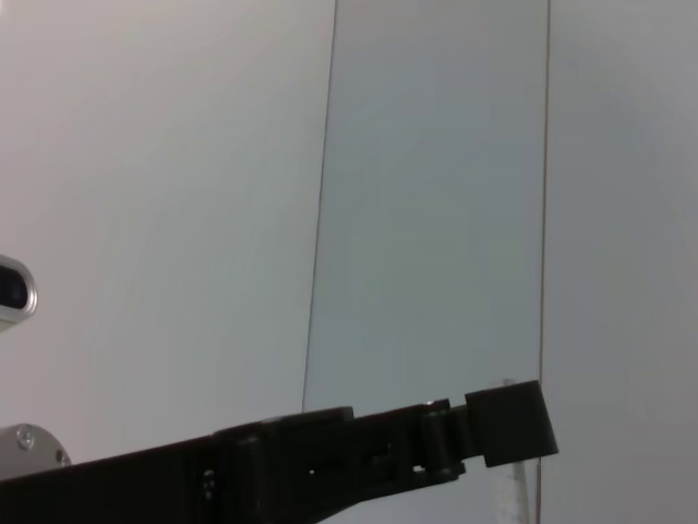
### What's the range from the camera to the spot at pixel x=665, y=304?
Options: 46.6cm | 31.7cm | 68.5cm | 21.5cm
46.6cm

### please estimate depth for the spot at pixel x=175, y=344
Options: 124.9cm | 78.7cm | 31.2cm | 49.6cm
78.7cm

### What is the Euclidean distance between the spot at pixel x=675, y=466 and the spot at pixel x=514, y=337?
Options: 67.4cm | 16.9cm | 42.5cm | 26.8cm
16.9cm

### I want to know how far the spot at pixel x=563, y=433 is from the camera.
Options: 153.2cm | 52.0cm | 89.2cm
52.0cm

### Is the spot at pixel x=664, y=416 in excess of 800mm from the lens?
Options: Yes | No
No

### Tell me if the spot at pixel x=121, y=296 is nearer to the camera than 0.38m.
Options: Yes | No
No

